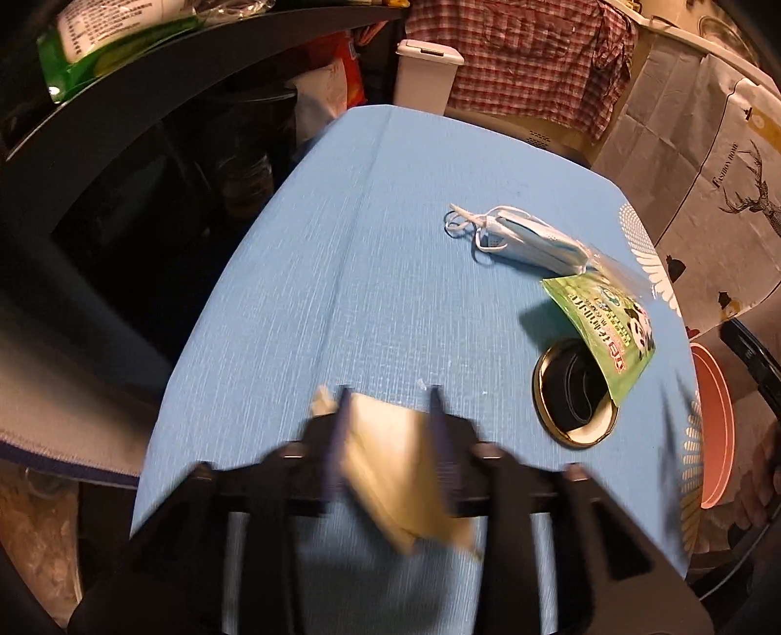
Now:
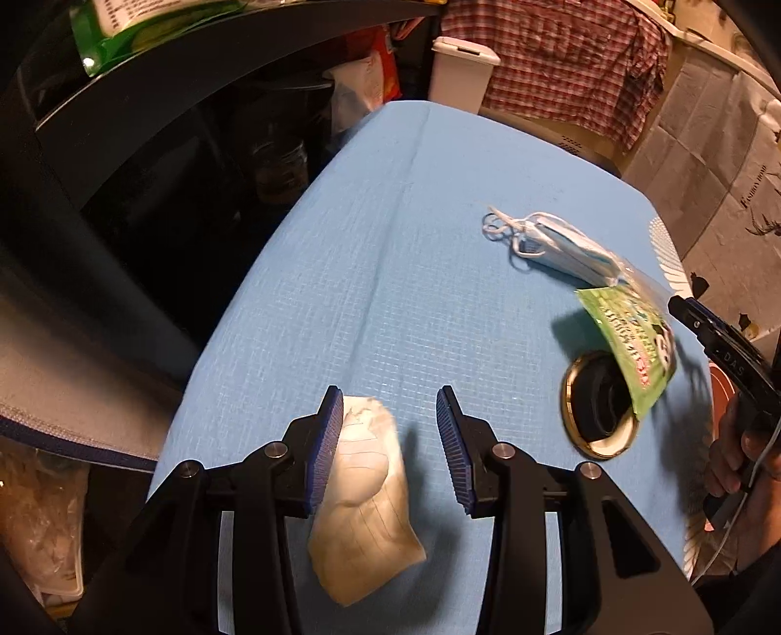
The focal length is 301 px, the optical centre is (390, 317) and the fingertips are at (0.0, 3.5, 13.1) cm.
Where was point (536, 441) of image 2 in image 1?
[510, 434]
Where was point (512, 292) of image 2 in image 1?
[476, 287]
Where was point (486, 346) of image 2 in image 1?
[452, 342]
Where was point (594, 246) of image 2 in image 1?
[559, 236]
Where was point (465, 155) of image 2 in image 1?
[426, 155]
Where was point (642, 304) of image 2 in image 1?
[613, 289]
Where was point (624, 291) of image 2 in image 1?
[592, 278]
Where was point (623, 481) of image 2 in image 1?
[606, 468]
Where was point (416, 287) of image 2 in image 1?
[378, 290]
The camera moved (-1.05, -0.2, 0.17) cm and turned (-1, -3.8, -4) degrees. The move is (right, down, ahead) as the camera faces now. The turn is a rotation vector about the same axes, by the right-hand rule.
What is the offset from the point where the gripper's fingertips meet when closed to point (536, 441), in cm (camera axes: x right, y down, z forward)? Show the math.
Match in image 1: (510, 434)
Lens distortion: too large to triangulate
Depth ≈ 15.4 cm
Right of the camera ≈ 8.8 cm
Down from the camera ≈ 7.4 cm
Offset = (right, down, depth) − fingertips = (8.8, 7.4, 15.4) − (0.0, 3.5, 13.1) = (8.8, 3.9, 2.3) cm
Between the fingers? no
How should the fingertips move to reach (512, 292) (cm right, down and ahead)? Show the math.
Match in image 1: (476, 287)
Lens distortion: too large to triangulate
Depth ≈ 20.1 cm
Right of the camera ≈ 8.6 cm
Down from the camera ≈ -1.8 cm
Offset = (right, down, depth) − fingertips = (8.6, -1.8, 20.1) − (0.0, 3.5, 13.1) = (8.6, -5.3, 7.0) cm
Between the fingers? no
